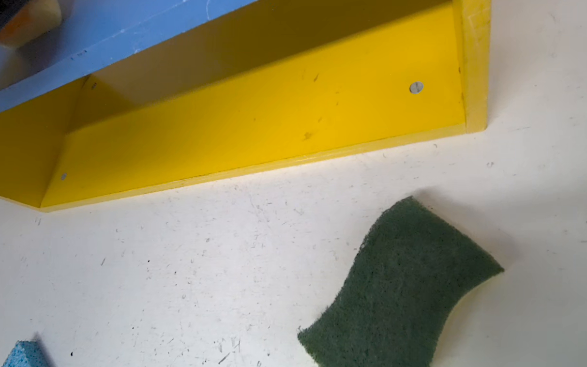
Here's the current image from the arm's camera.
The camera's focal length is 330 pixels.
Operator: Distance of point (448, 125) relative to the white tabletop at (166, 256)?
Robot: 26.3 centimeters
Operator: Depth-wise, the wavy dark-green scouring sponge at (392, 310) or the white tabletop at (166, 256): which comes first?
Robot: The wavy dark-green scouring sponge
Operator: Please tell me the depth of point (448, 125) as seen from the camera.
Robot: 21.4 centimeters
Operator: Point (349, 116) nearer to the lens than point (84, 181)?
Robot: Yes
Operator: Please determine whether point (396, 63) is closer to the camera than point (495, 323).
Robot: No
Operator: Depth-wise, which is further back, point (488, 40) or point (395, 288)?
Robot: Point (395, 288)
